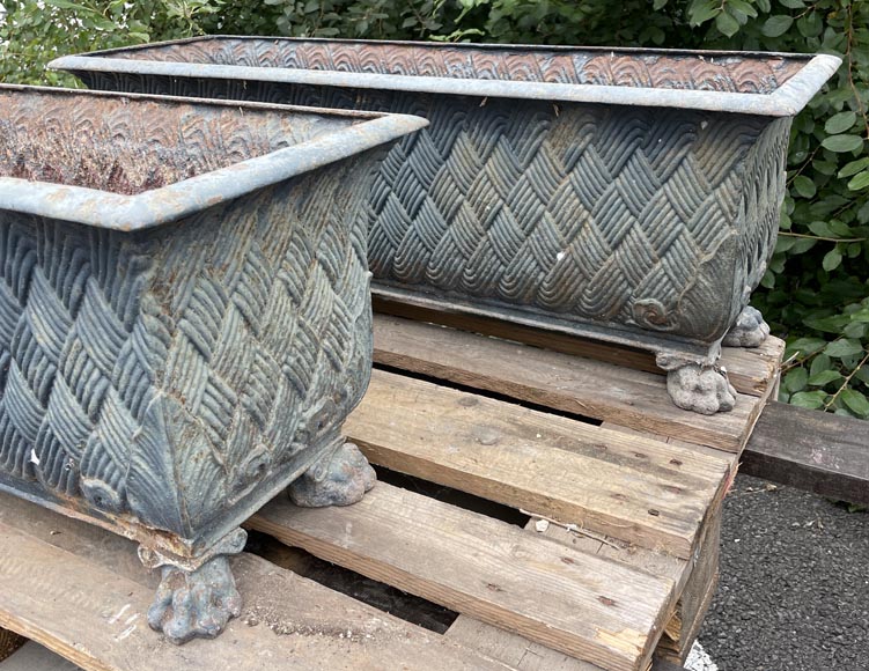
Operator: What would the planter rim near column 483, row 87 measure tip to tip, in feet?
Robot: Lengthwise, the planter rim near column 483, row 87 comes in at around 2.8 feet.
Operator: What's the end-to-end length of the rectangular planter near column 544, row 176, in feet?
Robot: At full length, the rectangular planter near column 544, row 176 measures close to 2.8 feet.
